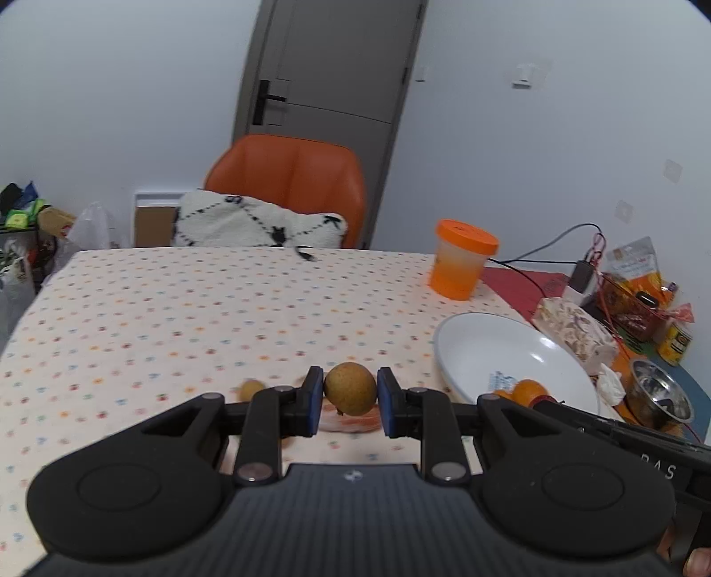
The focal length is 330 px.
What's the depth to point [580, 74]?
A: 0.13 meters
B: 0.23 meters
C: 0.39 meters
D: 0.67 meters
D: 0.67 meters
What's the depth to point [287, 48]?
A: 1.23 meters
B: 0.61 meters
A: 1.23 meters
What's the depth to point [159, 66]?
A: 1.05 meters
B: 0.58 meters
A: 1.05 meters
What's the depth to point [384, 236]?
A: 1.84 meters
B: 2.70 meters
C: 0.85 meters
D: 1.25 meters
A: 1.84 meters
